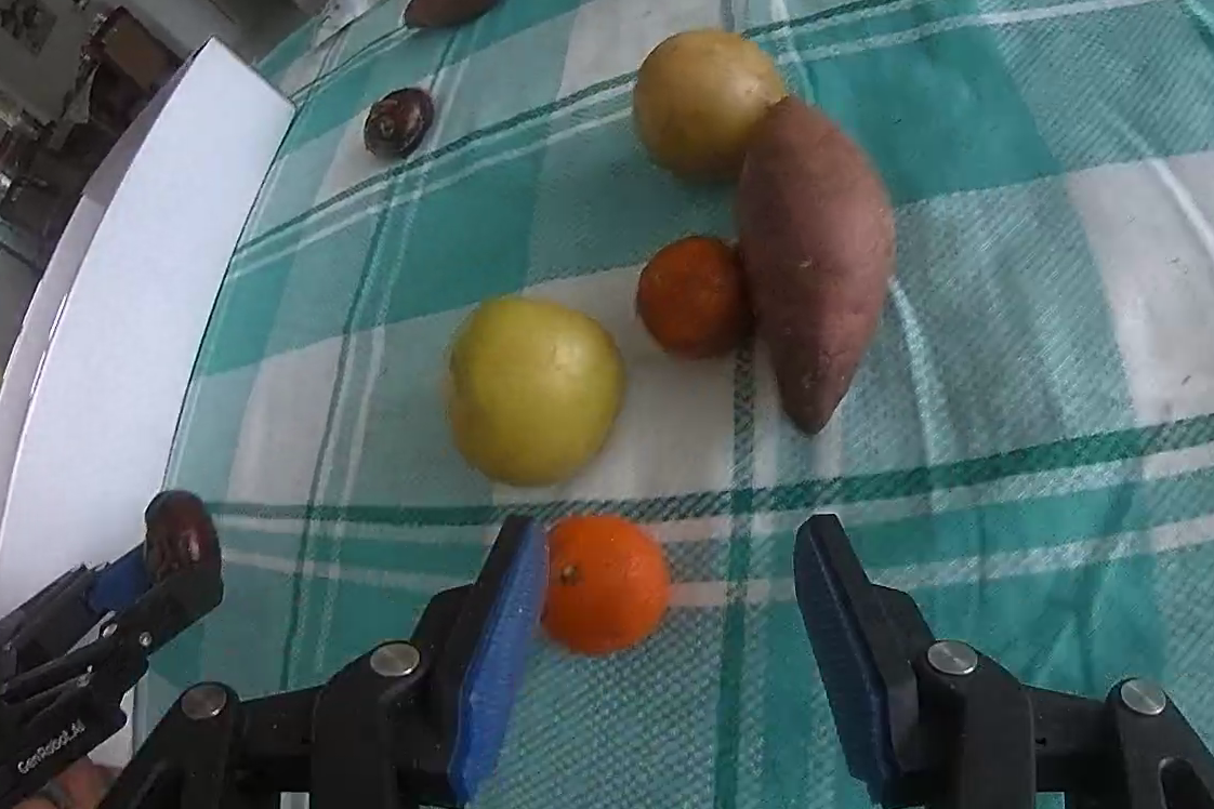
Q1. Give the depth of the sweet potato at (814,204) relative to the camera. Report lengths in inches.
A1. ~5.9 in

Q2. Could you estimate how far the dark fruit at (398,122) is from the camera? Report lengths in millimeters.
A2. ~303 mm

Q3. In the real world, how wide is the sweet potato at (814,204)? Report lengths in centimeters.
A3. ~3.6 cm

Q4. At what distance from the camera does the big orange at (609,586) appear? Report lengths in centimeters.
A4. ~14.3 cm

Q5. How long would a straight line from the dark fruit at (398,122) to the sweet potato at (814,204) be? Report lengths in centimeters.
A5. ~24.4 cm

